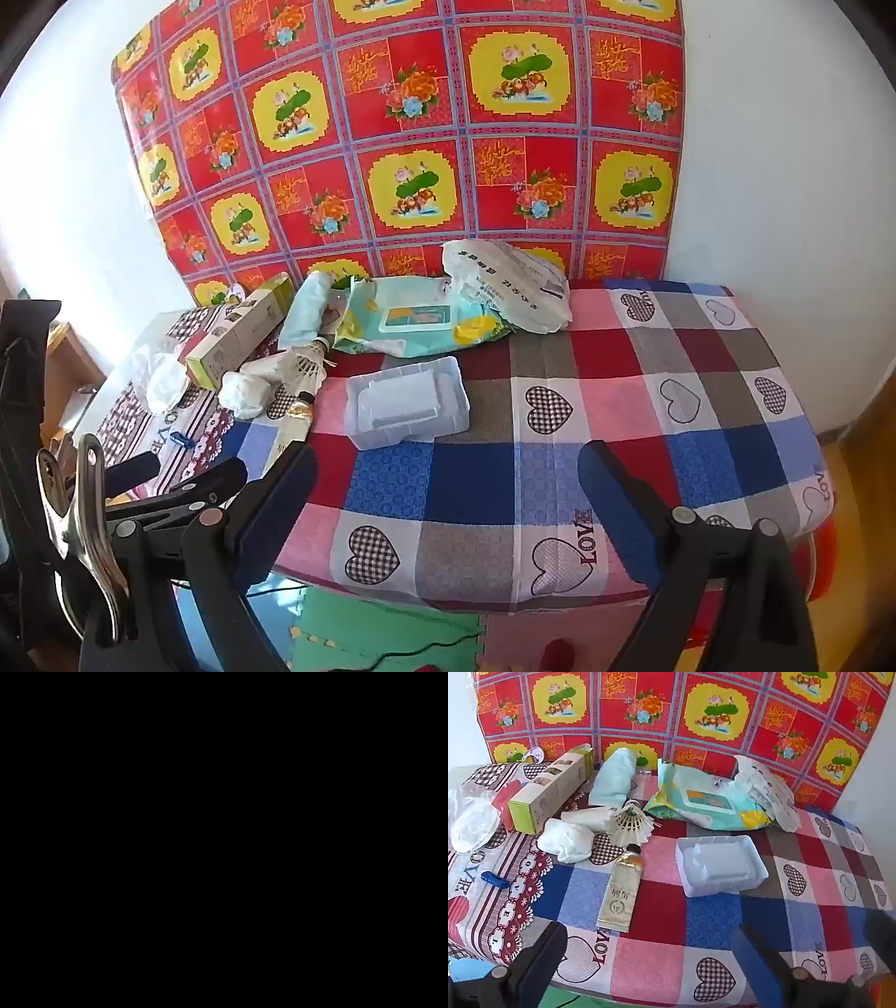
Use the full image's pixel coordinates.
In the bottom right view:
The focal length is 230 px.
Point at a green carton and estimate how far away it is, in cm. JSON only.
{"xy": [549, 791], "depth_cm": 29.3}
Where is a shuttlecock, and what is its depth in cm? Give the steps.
Pixel: (631, 822)
Edges: (611, 844), (644, 813)
Size in the image = √((644 − 611)² + (844 − 813)²) = 45 px
Real size ≈ 6.5 cm
Distance = focal length × real size ÷ size in the image = 230 × 6.5 ÷ 45 = 33.2 cm
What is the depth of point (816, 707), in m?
0.273
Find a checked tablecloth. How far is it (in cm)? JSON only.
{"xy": [717, 925], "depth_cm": 25.9}
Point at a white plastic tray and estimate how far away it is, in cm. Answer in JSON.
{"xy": [719, 865], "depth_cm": 27.6}
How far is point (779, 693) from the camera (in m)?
0.276
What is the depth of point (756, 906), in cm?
27.7
